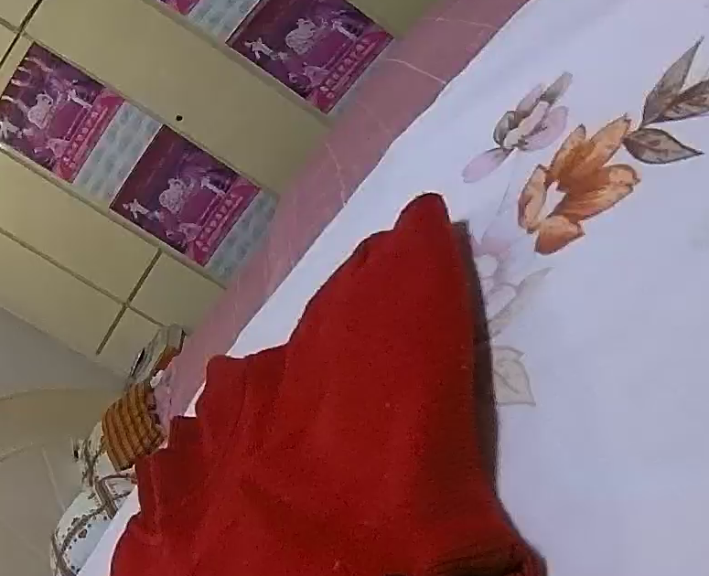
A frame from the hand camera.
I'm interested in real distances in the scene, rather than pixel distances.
How far apart, point to point, are the spot at (167, 146) and the spot at (69, 226)?
~0.49 metres
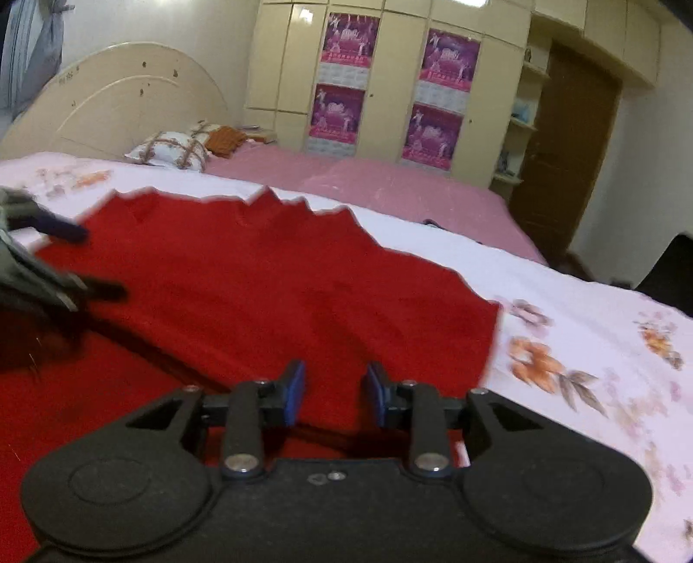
How far apart, point to point, are the spot at (427, 33) and the spot at (597, 179)?
~2.10 metres
